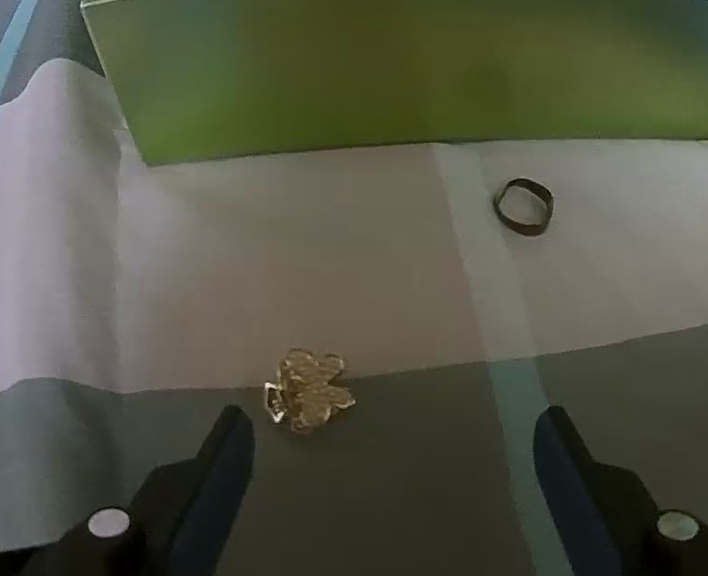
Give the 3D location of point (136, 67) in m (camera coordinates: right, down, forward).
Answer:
(-0.064, -0.063, 0.146)

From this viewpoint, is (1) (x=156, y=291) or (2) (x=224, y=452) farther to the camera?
(1) (x=156, y=291)

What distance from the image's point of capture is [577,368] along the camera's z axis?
15.6 centimetres

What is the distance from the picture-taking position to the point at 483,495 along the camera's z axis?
140mm

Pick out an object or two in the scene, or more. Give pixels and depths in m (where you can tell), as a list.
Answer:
- gold brooch (311, 391): 0.143 m
- green box (455, 75): 0.162 m
- dark ring (523, 208)

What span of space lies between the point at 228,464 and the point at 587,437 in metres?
0.102

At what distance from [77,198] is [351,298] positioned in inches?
3.95

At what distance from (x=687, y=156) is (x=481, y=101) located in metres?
0.095

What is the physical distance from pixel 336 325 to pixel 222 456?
0.070 metres

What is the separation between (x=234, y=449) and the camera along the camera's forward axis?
0.104 metres

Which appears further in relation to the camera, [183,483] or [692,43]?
[692,43]

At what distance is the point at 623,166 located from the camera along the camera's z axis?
189 millimetres

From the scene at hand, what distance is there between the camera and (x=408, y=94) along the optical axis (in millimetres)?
168

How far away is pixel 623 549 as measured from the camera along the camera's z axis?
7.0 centimetres

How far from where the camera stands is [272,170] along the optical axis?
0.186 metres

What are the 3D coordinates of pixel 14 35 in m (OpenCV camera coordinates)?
(-0.176, -0.126, 0.227)

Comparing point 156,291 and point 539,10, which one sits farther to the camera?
point 156,291

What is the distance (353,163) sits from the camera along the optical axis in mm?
187
